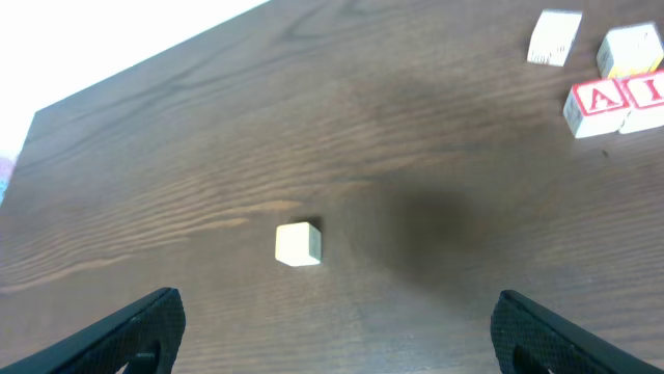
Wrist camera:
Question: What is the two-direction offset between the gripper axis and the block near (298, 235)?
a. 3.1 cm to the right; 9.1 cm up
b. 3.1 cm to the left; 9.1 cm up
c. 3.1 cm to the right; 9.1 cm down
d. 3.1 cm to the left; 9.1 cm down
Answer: d. 3.1 cm to the left; 9.1 cm down

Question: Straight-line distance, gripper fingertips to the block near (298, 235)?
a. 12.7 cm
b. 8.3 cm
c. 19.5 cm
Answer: c. 19.5 cm

